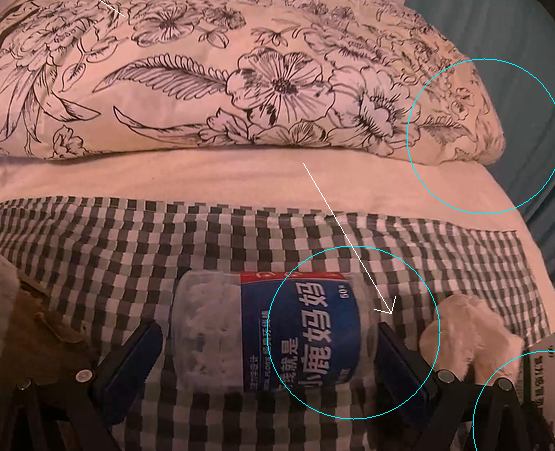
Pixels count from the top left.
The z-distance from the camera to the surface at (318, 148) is 11.1 inches.
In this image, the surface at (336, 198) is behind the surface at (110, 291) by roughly 3.6 inches.
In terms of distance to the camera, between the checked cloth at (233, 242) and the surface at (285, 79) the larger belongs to the surface at (285, 79).
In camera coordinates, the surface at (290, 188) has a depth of 9.0 inches.
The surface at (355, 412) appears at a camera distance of 4.5 inches.
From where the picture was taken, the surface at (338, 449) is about 3.9 inches away.
